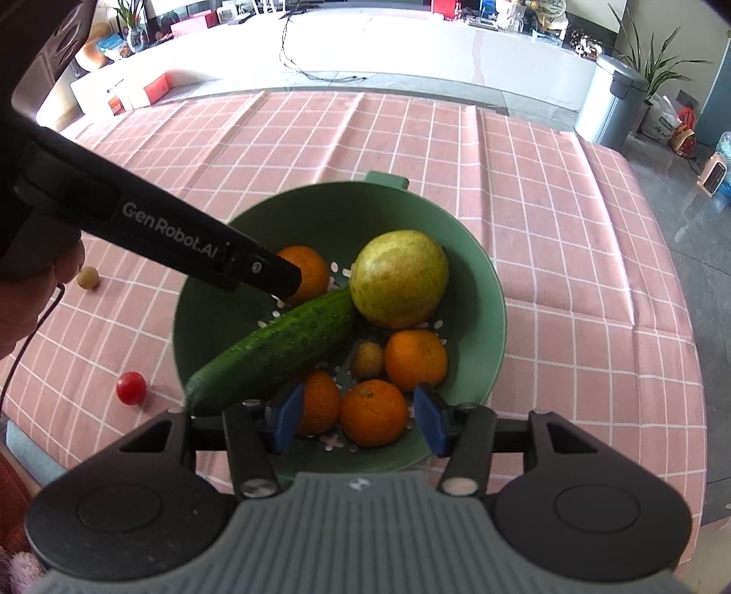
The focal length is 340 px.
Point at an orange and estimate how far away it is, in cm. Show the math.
Pixel: (374, 411)
Opposite edges: (341, 424), (406, 402)
Size in pixels = √((406 - 341)² + (424 - 402)²) = 69 px
Real size ≈ 4.2 cm
Distance = focal length × real size / size in pixels = 340 × 4.2 / 69 = 20.7 cm
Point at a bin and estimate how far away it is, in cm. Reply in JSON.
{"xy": [610, 129], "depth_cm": 97.5}
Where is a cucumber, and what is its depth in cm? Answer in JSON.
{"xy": [298, 339], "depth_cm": 18.9}
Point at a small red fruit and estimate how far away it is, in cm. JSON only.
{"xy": [130, 384], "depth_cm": 22.4}
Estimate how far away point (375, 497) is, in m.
0.053
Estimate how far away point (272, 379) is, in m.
0.171
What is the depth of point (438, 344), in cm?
22.3
